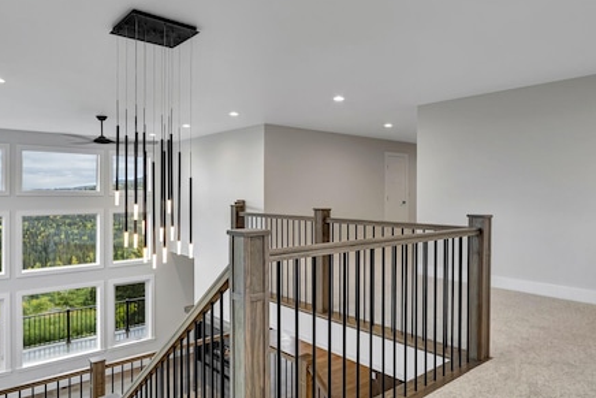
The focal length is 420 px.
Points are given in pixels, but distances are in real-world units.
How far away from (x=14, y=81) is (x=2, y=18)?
1.89 m

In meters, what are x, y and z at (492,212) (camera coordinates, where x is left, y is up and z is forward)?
(-2.37, -0.17, 5.01)

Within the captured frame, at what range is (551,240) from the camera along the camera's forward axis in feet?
14.8

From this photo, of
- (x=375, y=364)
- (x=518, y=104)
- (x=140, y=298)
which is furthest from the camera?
(x=140, y=298)

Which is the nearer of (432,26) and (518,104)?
(432,26)

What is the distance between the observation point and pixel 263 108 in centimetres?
591

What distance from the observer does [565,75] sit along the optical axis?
4.23 metres

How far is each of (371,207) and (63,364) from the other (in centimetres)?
713

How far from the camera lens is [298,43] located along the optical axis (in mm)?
3416

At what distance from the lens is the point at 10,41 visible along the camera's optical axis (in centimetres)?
340

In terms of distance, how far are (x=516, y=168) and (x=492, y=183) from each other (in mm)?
316

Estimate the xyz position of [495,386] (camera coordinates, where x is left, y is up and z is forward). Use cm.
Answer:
(-126, -119, 260)

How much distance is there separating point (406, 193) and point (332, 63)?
5.83 metres

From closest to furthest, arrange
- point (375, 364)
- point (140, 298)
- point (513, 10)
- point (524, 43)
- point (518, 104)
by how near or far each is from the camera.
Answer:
point (513, 10) → point (524, 43) → point (375, 364) → point (518, 104) → point (140, 298)

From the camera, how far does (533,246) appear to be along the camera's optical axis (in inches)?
184

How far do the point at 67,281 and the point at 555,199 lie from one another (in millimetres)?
8959

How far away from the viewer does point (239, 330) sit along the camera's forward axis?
5.84 ft

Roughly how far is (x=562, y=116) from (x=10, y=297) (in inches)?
377

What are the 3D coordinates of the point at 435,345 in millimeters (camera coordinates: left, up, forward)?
(-996, -1057, 2974)

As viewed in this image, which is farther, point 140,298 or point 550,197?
point 140,298

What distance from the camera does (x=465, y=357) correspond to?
3.05 metres

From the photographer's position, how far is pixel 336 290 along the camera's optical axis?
6495 millimetres
